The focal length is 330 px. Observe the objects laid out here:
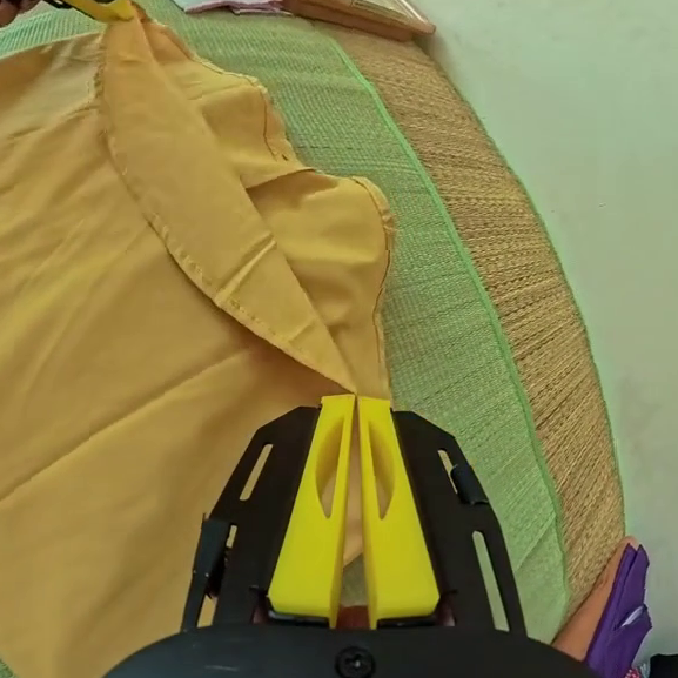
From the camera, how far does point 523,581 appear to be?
39.3cm

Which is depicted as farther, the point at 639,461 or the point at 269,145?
the point at 639,461

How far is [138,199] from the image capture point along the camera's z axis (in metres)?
0.284

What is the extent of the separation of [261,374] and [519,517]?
46.0 centimetres

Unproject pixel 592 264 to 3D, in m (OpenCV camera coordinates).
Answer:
(0.606, -0.213, 0.661)

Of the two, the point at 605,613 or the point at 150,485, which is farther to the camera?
the point at 605,613

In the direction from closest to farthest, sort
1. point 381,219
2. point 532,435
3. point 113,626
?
point 113,626
point 381,219
point 532,435

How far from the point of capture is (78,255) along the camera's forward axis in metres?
0.251

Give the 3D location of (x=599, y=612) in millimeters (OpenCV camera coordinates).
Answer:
(556, 539, 385)

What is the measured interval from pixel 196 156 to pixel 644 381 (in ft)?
3.197

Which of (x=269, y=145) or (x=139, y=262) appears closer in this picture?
(x=139, y=262)

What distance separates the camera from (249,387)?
0.291 m

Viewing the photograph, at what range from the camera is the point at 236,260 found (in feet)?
1.012

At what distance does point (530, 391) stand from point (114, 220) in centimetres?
63.9

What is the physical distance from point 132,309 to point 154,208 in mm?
104

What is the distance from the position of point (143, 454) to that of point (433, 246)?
467 millimetres

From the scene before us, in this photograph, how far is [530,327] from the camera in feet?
1.868

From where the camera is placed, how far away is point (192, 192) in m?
0.305

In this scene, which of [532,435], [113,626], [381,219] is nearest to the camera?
[113,626]

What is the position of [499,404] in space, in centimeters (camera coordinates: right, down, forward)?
(25.3, 9.5, 47.1)

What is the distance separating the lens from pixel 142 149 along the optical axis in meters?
0.293

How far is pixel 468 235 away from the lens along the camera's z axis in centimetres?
55.8

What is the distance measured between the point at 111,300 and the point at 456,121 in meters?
0.812
